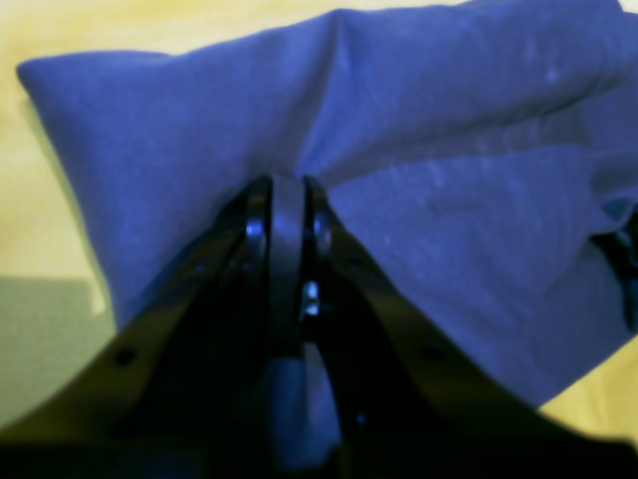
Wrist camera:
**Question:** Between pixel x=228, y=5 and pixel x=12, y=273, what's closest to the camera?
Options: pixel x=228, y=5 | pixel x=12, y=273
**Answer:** pixel x=12, y=273

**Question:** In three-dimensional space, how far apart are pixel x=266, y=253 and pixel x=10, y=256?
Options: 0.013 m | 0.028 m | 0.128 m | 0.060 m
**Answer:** 0.060 m

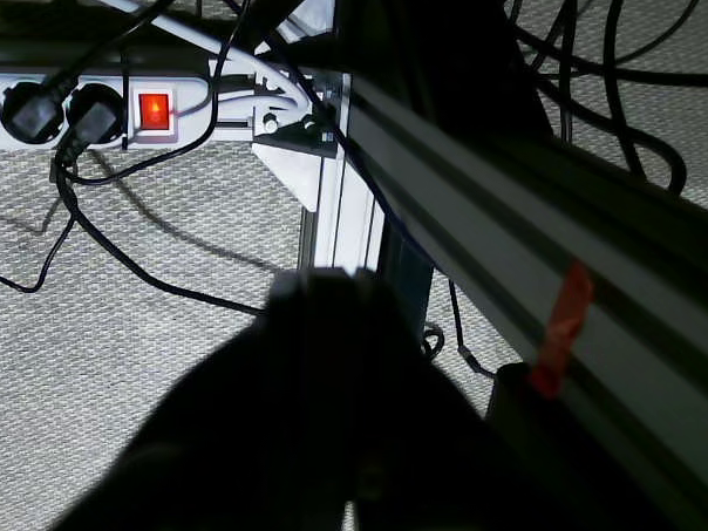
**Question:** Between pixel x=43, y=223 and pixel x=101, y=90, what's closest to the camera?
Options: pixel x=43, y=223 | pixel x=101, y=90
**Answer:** pixel x=101, y=90

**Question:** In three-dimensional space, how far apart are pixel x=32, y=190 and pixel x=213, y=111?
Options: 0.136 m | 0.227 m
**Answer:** 0.227 m

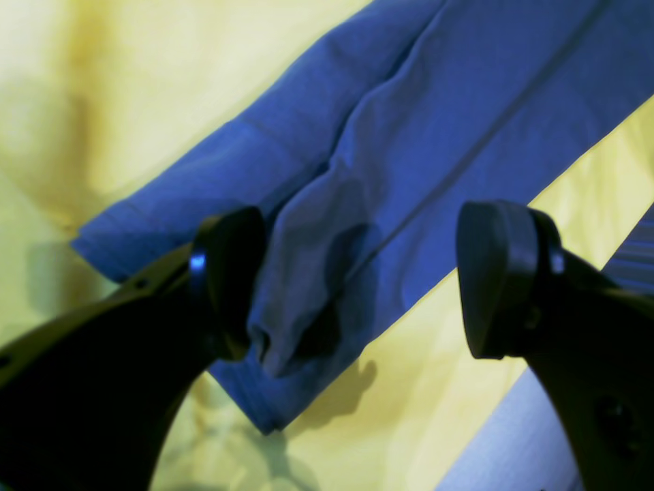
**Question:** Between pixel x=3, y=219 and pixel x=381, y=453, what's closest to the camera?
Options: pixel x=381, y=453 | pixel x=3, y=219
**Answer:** pixel x=3, y=219

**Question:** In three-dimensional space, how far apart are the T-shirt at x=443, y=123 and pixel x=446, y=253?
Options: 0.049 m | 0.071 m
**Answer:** 0.071 m

